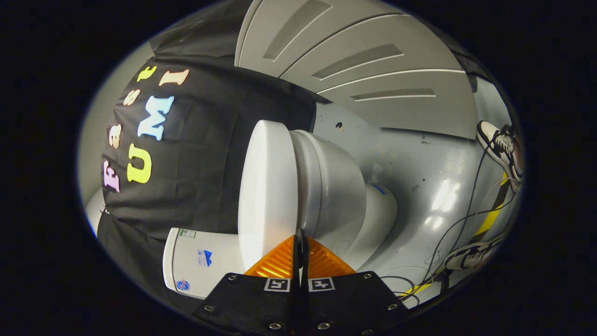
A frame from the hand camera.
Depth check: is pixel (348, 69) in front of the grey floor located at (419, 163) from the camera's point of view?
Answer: Yes
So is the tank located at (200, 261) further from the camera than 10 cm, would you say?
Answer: Yes
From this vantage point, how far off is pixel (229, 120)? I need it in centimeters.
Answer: Maybe 99.8 cm.
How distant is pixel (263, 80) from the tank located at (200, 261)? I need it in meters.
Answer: approx 1.392 m
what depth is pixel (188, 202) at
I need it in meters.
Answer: Estimated at 0.902 m.
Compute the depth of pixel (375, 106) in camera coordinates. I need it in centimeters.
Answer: About 37.0 cm from the camera.
